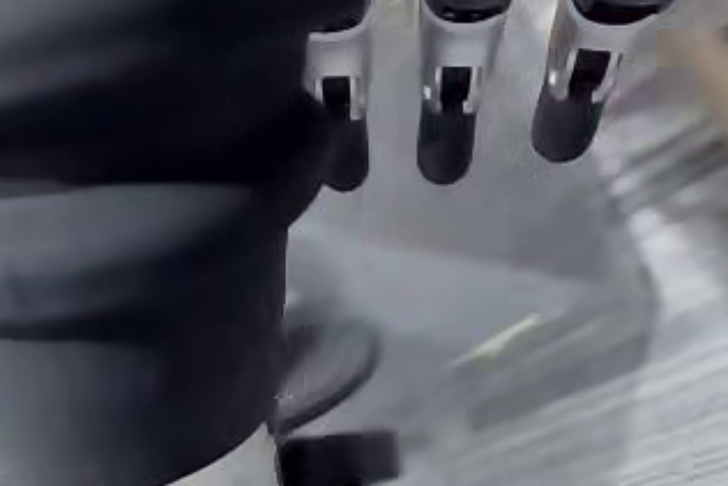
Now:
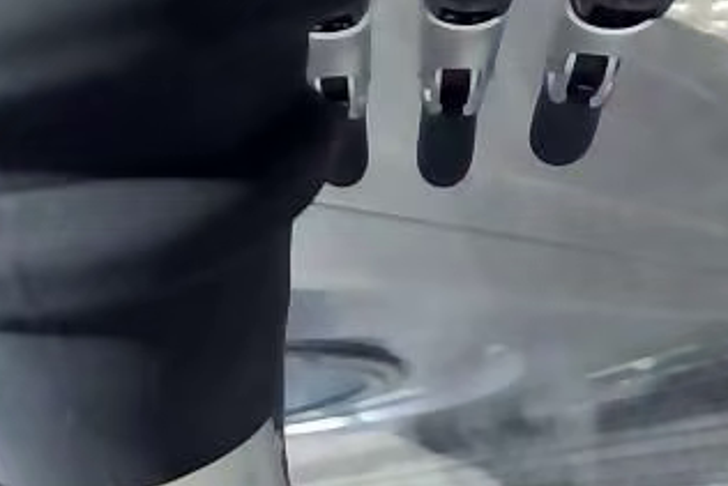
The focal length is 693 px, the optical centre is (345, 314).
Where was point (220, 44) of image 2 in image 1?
on the gripper
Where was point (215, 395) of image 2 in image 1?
on the gripper
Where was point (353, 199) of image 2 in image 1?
hidden
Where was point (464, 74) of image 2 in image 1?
on the gripper
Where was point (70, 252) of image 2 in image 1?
on the gripper
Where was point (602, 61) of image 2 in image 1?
on the gripper
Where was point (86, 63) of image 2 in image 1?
on the gripper
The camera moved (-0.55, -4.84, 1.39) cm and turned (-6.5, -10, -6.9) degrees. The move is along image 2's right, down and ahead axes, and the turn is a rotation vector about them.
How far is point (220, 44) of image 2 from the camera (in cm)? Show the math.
Match in image 1: it moves with the camera, so can't triangulate
Depth by eye ≈ 5.2 cm
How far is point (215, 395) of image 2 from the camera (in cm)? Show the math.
Match in image 1: it moves with the camera, so can't triangulate
Depth by eye ≈ 8.1 cm
